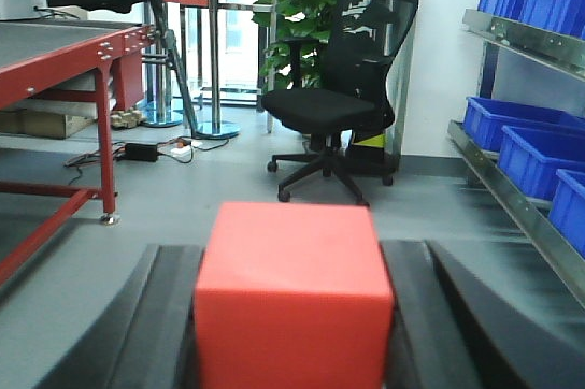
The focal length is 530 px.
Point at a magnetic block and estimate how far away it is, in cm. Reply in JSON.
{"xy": [293, 292], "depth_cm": 8.1}
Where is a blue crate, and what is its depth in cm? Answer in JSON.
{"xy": [532, 153], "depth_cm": 174.9}
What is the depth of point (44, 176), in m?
2.67
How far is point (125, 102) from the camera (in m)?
2.29
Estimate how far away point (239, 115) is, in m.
3.79
